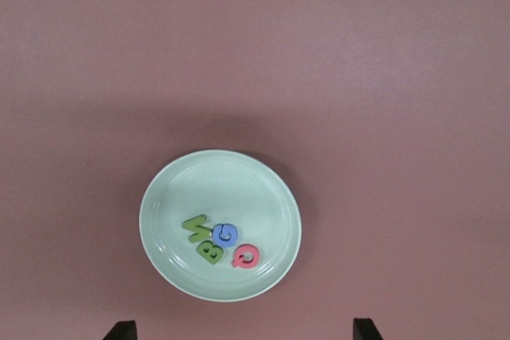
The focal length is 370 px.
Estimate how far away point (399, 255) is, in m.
0.470
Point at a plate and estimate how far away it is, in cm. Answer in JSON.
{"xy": [212, 191], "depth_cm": 45.4}
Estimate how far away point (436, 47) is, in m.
0.398
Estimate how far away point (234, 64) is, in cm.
41.4
